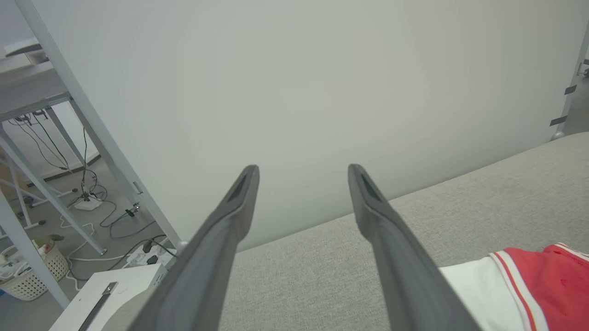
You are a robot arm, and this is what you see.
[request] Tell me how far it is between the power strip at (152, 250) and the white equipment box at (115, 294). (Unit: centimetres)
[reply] 34.8 cm
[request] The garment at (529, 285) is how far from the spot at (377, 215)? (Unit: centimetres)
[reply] 28.2 cm
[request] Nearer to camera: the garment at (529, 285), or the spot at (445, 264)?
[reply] the garment at (529, 285)
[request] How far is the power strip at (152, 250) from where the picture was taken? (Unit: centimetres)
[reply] 93.0 cm
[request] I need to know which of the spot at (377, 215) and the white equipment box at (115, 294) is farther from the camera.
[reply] the white equipment box at (115, 294)
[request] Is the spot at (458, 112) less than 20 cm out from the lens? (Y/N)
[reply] N
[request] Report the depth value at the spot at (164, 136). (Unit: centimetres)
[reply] 47.9 cm
